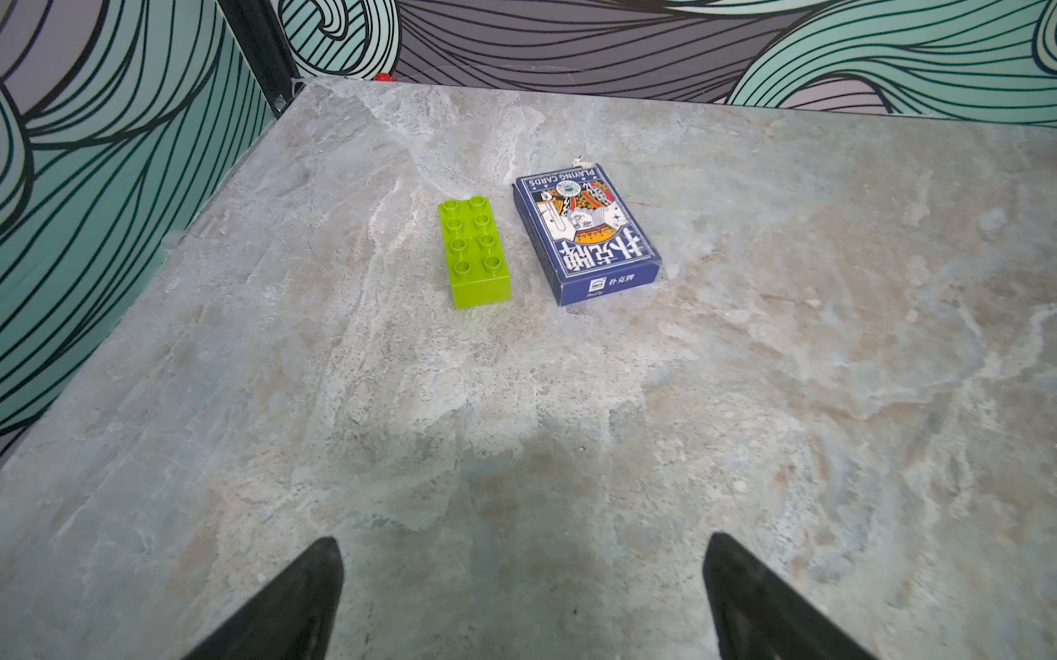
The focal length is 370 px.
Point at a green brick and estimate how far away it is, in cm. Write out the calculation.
Position in the image: (479, 273)
Opposite edges: (445, 256), (501, 245)
Span in pixels = sqrt((501 - 445)**2 + (256 - 245)**2) = 57 px
True span ~ 3.2 cm
Distance from the camera = focal length * true span / span in pixels = 370 * 3.2 / 57 = 20.8 cm
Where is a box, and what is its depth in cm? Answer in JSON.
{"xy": [596, 253], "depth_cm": 20.9}
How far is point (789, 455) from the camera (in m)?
0.169
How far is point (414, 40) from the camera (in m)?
0.349
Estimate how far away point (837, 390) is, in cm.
18.7
